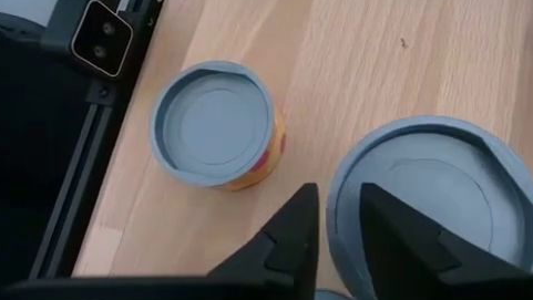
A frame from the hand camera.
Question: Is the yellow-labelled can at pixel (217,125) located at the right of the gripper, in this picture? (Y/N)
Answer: N

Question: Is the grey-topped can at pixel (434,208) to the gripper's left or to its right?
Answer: right

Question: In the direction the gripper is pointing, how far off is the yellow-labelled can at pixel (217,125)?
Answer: 8.0 centimeters

